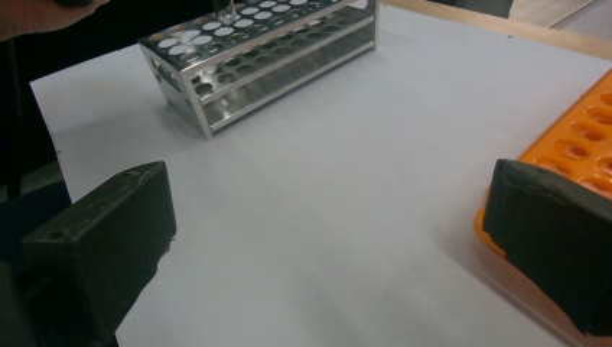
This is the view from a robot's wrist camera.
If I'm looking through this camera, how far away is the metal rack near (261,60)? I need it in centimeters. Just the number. 30.9
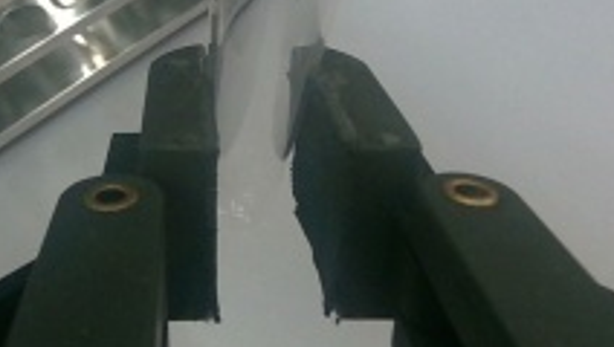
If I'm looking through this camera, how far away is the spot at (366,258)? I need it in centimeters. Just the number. 8.5
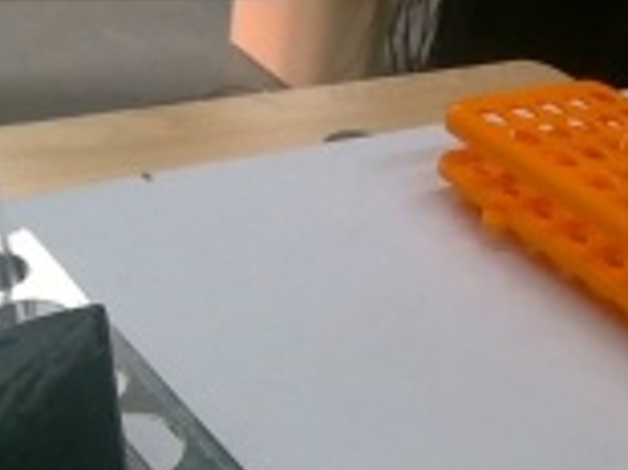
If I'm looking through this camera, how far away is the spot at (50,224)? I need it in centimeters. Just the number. 38.5
